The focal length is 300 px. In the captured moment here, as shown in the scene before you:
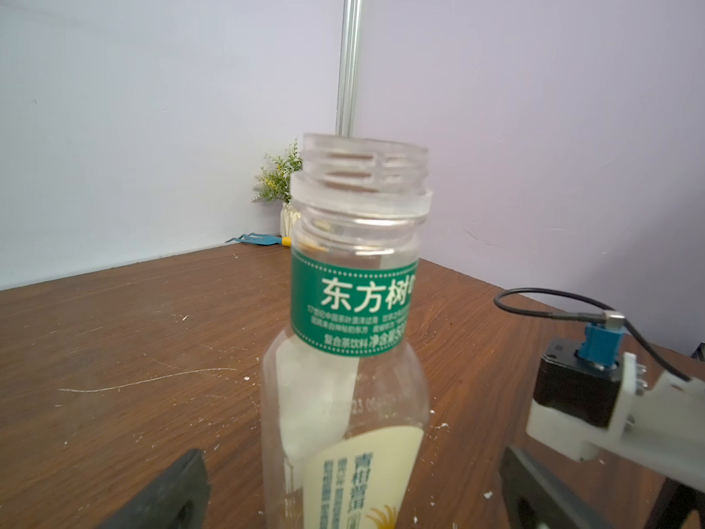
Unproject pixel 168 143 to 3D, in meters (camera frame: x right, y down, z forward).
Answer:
(-0.303, -0.184, 0.499)

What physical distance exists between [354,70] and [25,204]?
25.00 inches

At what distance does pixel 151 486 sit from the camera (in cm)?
6.8

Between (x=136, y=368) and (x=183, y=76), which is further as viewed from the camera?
(x=183, y=76)

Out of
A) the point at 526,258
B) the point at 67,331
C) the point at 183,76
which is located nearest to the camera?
the point at 67,331

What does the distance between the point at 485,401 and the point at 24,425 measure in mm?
382

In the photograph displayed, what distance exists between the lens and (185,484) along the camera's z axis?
2.88 inches

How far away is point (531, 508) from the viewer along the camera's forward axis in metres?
0.074

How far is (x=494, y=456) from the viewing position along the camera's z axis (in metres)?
0.230

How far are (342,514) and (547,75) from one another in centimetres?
60.2

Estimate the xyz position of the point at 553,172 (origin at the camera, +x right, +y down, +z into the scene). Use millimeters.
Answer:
(324, -137, 495)

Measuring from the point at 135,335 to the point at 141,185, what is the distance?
0.274 meters

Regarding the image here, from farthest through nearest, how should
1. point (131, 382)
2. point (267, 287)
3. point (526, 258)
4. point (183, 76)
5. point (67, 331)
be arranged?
point (526, 258), point (183, 76), point (267, 287), point (67, 331), point (131, 382)

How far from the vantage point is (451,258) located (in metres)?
0.638

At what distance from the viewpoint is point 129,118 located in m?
0.452

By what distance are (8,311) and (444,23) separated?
756 millimetres

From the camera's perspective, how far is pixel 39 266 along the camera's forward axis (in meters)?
0.413

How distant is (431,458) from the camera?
22.1 cm

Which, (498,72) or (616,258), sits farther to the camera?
(498,72)

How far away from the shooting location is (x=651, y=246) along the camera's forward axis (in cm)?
43.9

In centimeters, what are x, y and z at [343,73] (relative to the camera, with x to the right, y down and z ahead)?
(-2.3, -40.8, 71.6)

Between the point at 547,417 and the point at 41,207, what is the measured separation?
0.598 meters
